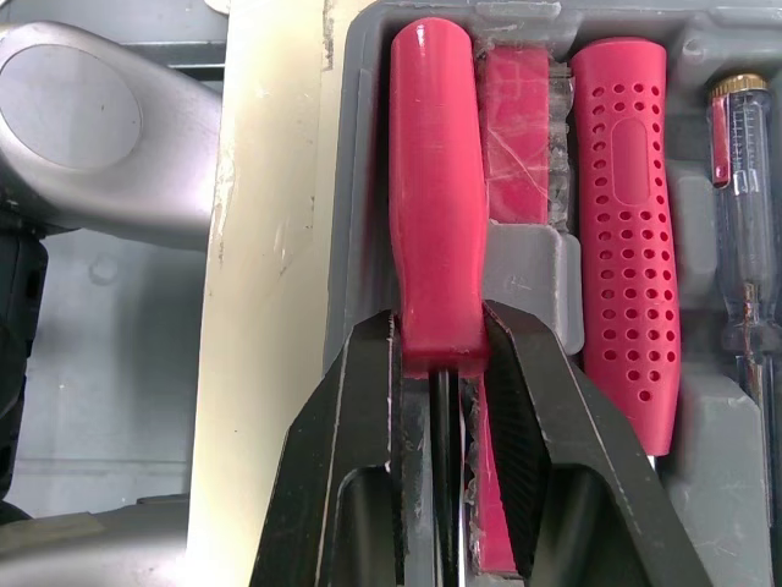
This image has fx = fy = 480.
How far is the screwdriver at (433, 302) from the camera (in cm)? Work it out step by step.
Actual span ≈ 1.5 cm
Endpoints: (402, 302), (482, 302)
Span in the image = 482 − 402 = 80 px
Depth = focal length × actual span ÷ span in the image = 480 × 1.5 ÷ 80 = 9.0 cm
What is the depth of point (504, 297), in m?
0.11
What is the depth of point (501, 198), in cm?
11.5
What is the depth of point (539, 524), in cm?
6.2
